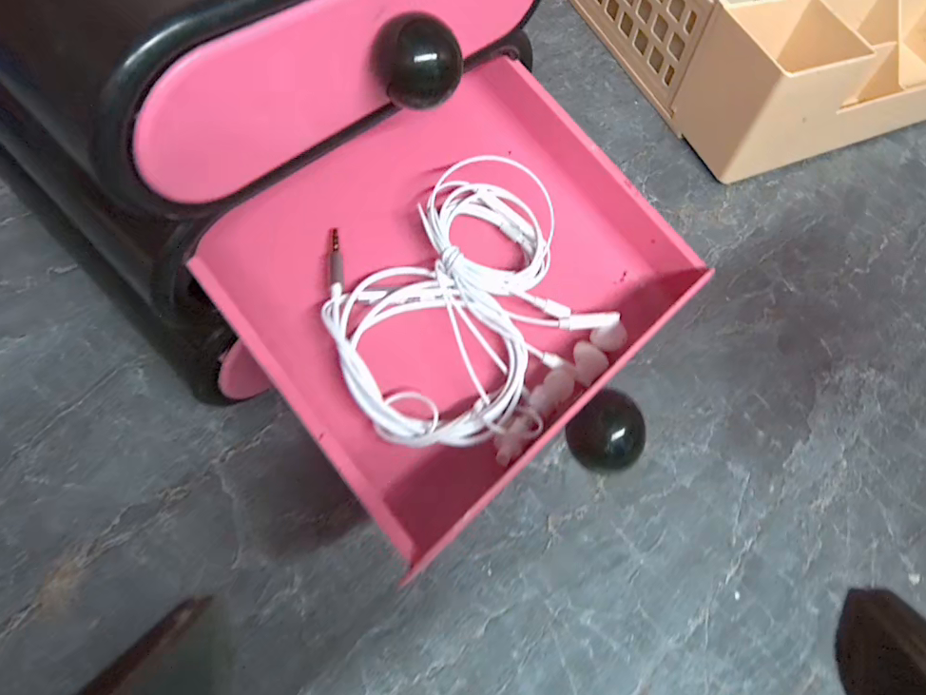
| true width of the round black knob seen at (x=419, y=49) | 1 inch |
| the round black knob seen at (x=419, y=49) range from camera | 8 inches |
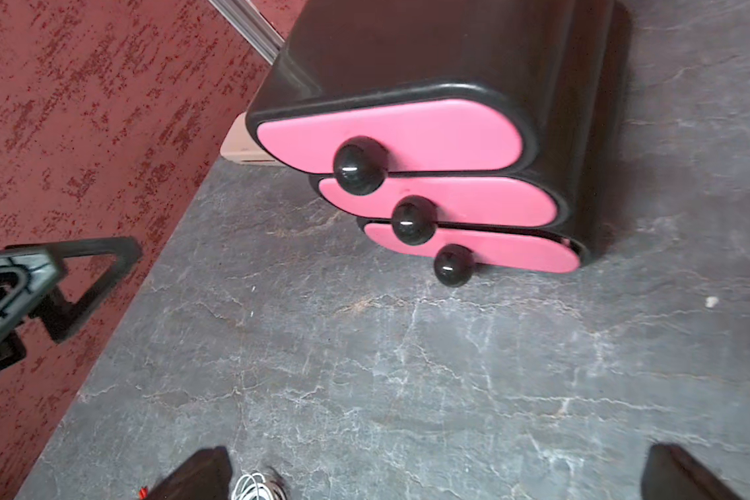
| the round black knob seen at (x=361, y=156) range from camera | 9 inches |
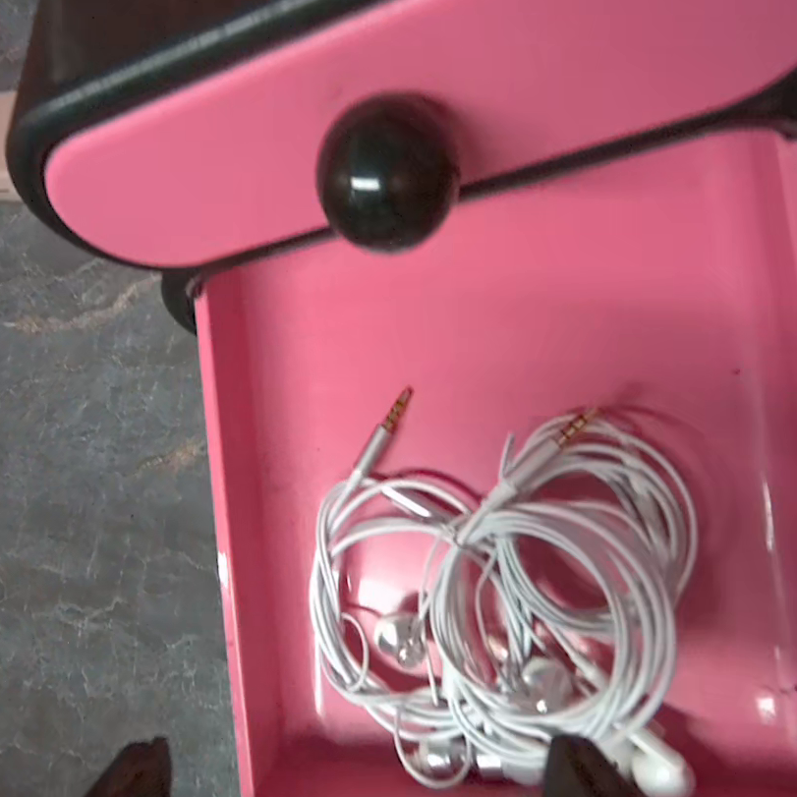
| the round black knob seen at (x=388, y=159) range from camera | 5 inches |
